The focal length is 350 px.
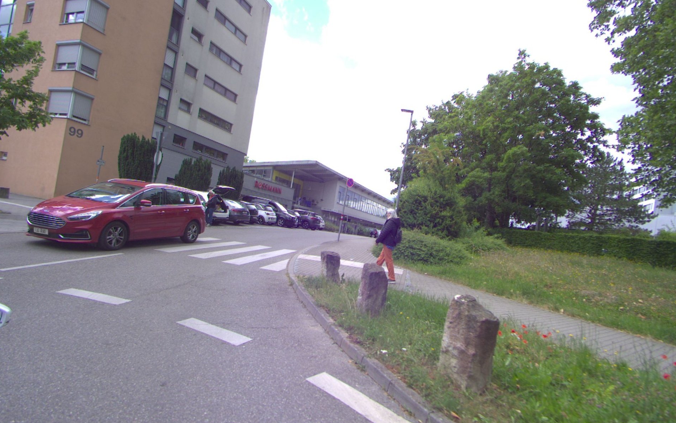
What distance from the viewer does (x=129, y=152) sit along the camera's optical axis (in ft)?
61.4

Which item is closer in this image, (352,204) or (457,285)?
(457,285)

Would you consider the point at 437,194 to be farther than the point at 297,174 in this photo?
No

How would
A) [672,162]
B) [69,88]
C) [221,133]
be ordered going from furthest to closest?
[221,133]
[69,88]
[672,162]

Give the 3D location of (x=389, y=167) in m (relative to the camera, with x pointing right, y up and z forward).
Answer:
(5.68, 4.62, 38.88)

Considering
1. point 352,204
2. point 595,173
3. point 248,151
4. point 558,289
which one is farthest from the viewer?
point 352,204

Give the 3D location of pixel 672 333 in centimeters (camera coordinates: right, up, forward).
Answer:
(603, -211, 620)

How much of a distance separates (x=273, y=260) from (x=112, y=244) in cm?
378

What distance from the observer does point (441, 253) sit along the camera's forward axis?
12418mm

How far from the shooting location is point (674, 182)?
1481 cm

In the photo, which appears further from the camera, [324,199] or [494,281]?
[324,199]

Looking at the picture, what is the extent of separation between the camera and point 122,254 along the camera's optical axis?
7855mm

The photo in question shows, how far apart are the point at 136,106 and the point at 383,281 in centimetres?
2531

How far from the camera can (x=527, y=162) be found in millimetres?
23417

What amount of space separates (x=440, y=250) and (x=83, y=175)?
21626 mm

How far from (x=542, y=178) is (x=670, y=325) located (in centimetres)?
1939

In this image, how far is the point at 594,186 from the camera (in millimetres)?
38873

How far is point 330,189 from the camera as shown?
52.2 metres

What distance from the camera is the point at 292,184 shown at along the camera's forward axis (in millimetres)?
45349

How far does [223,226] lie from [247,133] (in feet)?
61.4

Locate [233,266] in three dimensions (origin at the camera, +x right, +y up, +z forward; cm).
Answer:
(-241, -123, 808)

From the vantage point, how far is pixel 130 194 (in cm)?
871

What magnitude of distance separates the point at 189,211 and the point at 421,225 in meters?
9.63
